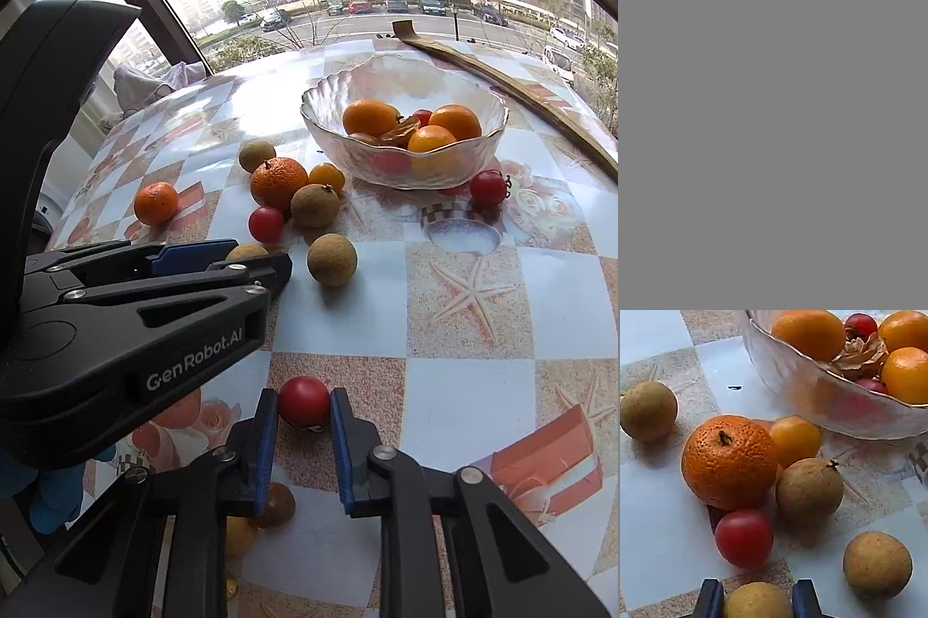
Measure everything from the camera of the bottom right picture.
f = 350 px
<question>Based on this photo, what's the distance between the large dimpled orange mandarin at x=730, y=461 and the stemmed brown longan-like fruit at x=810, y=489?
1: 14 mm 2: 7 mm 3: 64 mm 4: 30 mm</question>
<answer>4</answer>
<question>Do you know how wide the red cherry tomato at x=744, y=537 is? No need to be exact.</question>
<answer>21 mm.</answer>
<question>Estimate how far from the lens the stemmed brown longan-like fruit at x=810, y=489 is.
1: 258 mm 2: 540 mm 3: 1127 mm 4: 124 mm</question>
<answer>4</answer>
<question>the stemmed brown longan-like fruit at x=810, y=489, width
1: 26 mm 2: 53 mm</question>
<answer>1</answer>
